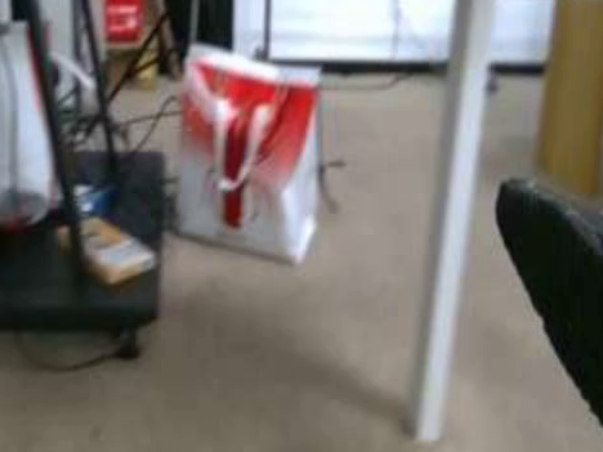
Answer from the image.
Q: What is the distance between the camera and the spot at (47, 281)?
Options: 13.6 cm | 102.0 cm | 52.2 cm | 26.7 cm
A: 102.0 cm
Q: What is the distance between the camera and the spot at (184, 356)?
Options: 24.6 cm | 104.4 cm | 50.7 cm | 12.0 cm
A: 104.4 cm
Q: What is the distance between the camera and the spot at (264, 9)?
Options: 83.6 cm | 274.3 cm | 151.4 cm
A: 274.3 cm
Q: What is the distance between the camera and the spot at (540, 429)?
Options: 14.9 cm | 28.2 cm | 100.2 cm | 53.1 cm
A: 100.2 cm
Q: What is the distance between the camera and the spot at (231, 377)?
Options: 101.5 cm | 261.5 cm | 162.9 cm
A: 101.5 cm
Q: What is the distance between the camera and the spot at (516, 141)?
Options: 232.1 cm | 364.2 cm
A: 232.1 cm
